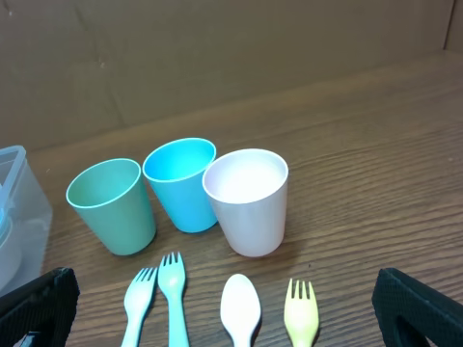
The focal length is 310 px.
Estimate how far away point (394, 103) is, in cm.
49.6
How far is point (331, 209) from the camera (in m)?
0.336
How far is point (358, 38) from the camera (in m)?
0.596
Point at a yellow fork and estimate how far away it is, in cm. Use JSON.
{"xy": [302, 321], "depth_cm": 23.3}
